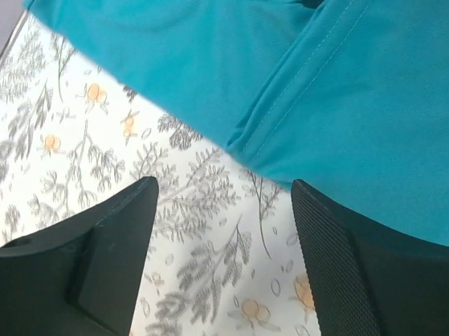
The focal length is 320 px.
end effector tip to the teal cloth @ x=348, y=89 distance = 0.087 m
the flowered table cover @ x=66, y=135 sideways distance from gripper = left by 0.127 m
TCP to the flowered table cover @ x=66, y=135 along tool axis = 0.086 m
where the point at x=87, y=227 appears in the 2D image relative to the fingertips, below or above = below
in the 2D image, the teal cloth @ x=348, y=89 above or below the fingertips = above
